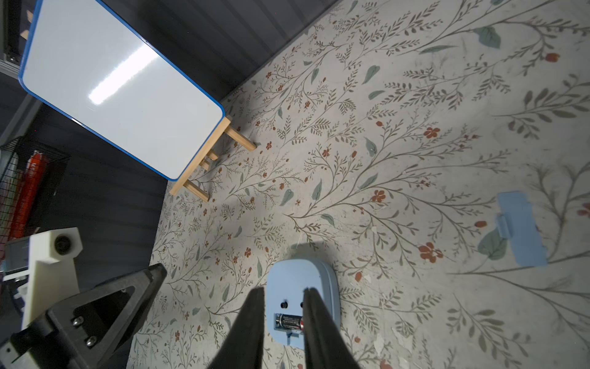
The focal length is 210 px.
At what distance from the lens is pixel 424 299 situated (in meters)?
0.204

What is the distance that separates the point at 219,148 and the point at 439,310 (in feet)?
1.772

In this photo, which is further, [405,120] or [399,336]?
[405,120]

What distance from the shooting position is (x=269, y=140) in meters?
0.441

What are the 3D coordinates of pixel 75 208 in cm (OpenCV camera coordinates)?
(-60.1, 7.6, 58.9)

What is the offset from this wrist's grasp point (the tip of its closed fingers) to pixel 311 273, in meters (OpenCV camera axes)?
(0.030, 0.052, 0.150)

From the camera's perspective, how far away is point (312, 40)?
44.8cm

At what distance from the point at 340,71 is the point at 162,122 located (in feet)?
1.156

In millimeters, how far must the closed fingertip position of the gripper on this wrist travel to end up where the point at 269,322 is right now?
206

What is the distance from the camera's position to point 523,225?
17.7cm

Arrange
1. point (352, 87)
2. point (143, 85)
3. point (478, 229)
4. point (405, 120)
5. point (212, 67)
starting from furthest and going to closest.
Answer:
point (212, 67)
point (143, 85)
point (352, 87)
point (405, 120)
point (478, 229)

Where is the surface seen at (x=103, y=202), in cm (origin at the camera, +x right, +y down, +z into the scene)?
(-56.6, 6.2, 63.9)

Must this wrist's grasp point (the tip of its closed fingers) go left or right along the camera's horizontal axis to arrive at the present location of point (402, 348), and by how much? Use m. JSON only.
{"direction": "right", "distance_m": 0.114}

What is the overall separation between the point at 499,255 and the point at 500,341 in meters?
0.062

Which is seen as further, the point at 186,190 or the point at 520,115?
the point at 186,190

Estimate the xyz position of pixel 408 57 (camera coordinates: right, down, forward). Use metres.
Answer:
(0.173, -0.161, 0.291)

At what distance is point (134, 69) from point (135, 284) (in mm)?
343

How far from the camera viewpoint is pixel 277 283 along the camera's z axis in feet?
0.890

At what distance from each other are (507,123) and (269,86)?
1.403 feet

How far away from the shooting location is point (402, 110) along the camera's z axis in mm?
275

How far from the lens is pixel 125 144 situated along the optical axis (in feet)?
1.424

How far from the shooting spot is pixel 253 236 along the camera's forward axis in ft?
1.267

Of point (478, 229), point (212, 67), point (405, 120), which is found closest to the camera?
point (478, 229)

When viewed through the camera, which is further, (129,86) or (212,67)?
(212,67)

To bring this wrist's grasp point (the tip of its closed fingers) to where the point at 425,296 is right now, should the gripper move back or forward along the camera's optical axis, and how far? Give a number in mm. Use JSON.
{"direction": "forward", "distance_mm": 109}

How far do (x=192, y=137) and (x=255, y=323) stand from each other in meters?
0.420

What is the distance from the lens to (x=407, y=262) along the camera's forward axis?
22.2cm
